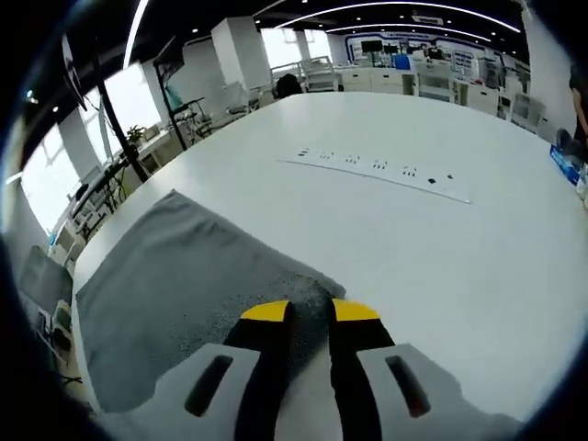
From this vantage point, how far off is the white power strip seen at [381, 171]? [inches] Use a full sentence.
Looking through the camera, the white power strip seen at [381, 171] is about 9.3 inches away.
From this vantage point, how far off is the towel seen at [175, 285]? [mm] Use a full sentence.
The range from the camera to the towel seen at [175, 285] is 167 millimetres.
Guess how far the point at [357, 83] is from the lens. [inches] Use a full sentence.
The camera is separated from the point at [357, 83] by 78.6 inches.
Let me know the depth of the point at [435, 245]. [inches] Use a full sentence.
In this image, the depth of the point at [435, 245] is roughly 5.7 inches.
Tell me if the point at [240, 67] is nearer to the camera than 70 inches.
no
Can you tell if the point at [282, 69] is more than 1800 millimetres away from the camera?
yes
